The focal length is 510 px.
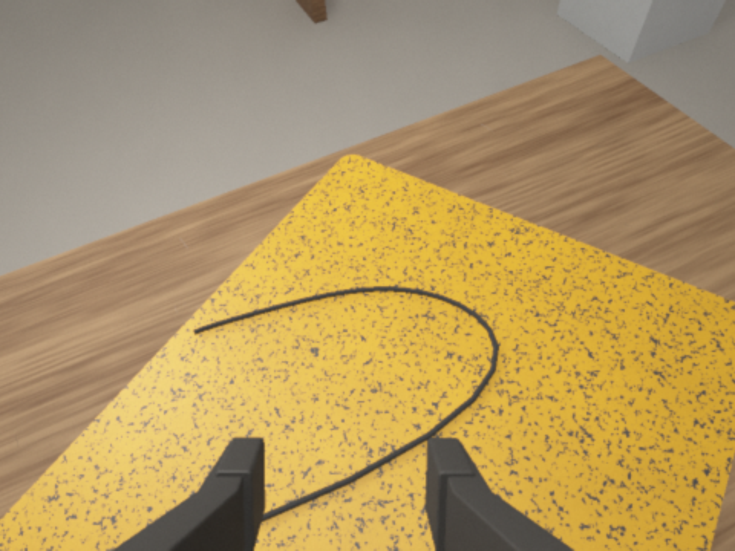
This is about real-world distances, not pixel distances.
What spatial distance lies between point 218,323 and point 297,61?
6.605 ft

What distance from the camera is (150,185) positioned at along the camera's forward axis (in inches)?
67.51

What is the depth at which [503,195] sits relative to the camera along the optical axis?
365 millimetres

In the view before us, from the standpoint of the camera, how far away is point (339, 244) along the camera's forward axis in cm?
34.7

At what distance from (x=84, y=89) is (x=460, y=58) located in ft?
5.085

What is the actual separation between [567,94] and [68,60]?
2472mm

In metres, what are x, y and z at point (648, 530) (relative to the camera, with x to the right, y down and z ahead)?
(0.130, 0.118, 0.238)

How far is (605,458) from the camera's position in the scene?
0.257m

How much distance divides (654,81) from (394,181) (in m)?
1.916

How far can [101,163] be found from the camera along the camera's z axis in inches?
70.88

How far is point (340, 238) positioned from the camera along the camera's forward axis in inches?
13.80

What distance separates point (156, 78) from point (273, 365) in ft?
7.078

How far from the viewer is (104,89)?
2.068m

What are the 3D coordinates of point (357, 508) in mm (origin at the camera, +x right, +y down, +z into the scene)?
(-5, 115, 249)

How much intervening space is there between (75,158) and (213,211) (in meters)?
1.778

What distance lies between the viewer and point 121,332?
1.039ft

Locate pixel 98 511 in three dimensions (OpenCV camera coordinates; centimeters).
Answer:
(-13.8, 12.1, 25.5)

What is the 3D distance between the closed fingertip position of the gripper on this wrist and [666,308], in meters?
0.241

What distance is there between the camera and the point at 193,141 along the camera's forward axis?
1.838m
